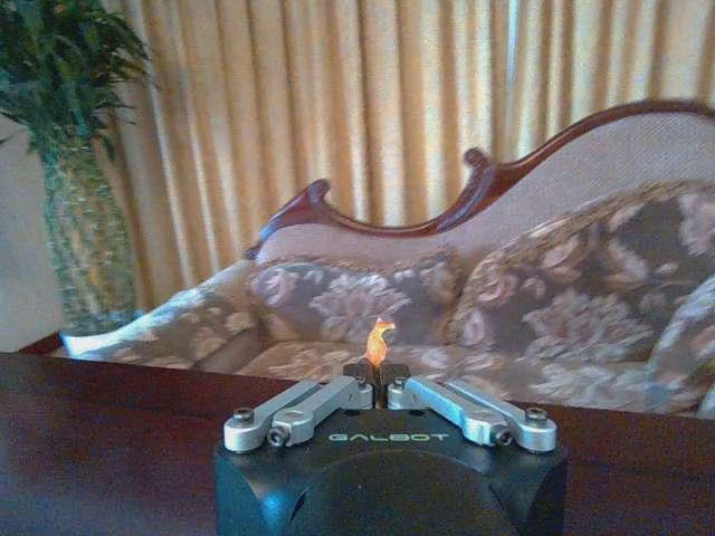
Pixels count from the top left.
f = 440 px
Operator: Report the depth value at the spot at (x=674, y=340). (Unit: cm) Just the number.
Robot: 93.4
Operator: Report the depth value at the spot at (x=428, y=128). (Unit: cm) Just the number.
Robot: 195.3
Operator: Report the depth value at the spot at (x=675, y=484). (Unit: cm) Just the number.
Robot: 30.4
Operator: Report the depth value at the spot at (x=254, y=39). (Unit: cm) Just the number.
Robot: 203.3
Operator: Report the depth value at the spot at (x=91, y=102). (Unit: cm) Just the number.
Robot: 163.4
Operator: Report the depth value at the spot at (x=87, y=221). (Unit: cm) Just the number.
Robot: 183.2
